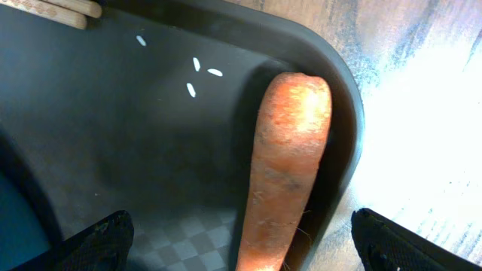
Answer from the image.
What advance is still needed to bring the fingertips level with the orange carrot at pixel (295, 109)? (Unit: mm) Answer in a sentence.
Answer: Projected onto the approach axis, the distance from the fingertips to the orange carrot at pixel (295, 109) comes to 14 millimeters.
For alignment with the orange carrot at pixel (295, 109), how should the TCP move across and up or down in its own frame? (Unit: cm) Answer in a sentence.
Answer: It's 2.0 centimeters to the right and 4.2 centimeters up in the gripper's frame.
